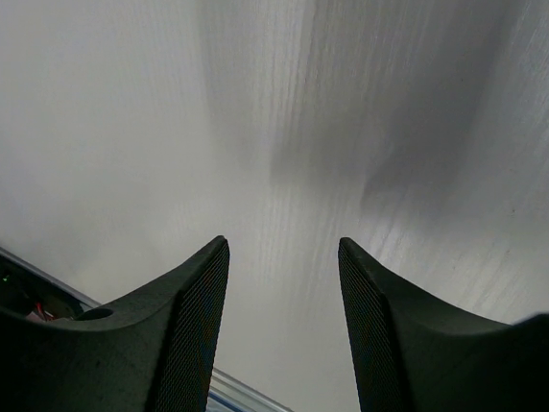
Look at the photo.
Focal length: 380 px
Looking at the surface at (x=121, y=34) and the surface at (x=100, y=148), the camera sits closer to the surface at (x=121, y=34).
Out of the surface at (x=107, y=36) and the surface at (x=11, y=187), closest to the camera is the surface at (x=107, y=36).
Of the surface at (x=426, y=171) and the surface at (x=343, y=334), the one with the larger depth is the surface at (x=343, y=334).
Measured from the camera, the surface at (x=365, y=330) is 3.8 inches away.
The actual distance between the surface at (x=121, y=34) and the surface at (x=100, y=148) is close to 3.2 inches.
